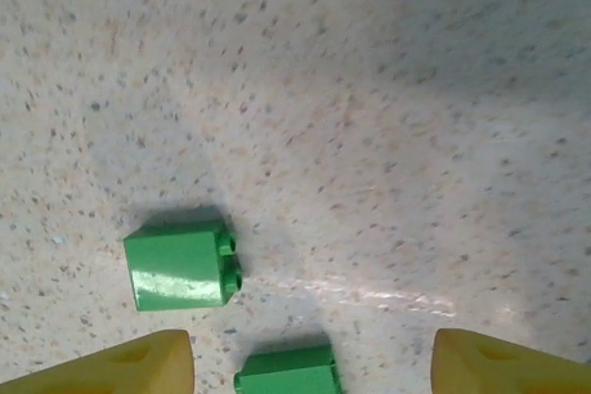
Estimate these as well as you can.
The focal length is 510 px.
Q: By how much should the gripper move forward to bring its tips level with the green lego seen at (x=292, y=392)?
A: Measured along the approach axis, the fingertips are short of the green lego seen at (x=292, y=392) by 7.4 cm.
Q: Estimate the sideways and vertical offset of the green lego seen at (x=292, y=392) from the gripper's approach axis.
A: The sideways and vertical offset from the gripper's axis to the green lego seen at (x=292, y=392) is 0.6 cm left and 9.9 cm down.
